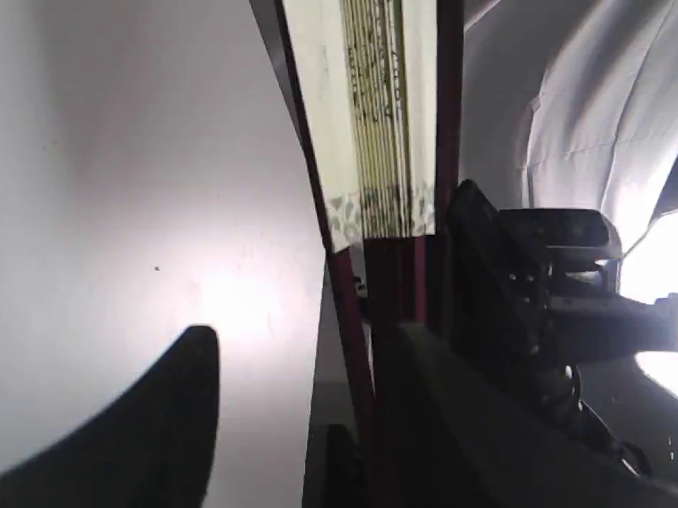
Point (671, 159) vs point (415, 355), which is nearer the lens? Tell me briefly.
That would be point (415, 355).
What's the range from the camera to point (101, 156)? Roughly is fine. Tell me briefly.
It's roughly 33cm from the lens.
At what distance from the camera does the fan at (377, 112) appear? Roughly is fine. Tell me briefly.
It's roughly 23cm from the lens.
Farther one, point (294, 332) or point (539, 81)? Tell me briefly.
Point (539, 81) is more distant.
